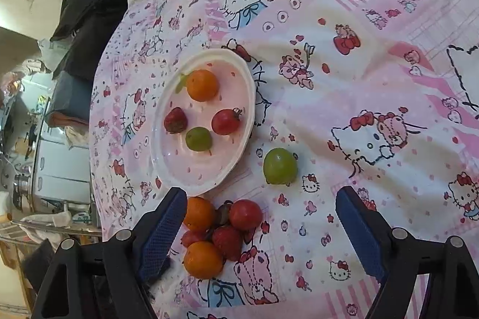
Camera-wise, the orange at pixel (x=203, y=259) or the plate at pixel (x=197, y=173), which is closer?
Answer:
The orange is closest.
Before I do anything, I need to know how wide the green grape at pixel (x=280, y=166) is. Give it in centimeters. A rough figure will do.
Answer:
I'd say 3 cm.
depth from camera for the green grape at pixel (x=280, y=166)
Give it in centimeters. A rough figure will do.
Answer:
I'd say 19 cm.
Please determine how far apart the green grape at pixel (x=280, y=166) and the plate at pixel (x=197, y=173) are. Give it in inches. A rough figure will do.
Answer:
The distance is about 5 in.
